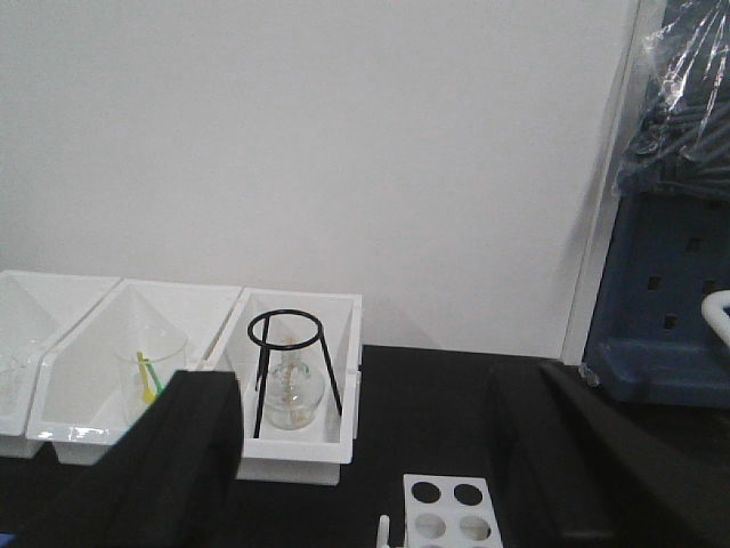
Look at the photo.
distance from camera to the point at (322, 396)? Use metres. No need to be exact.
0.65
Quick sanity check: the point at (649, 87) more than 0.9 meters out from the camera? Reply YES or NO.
NO
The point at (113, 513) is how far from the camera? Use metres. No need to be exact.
0.07
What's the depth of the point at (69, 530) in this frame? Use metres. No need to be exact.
0.07
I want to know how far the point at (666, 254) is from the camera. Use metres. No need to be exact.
0.72
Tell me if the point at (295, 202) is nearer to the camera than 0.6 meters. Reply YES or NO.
NO
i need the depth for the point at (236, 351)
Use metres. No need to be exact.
0.65
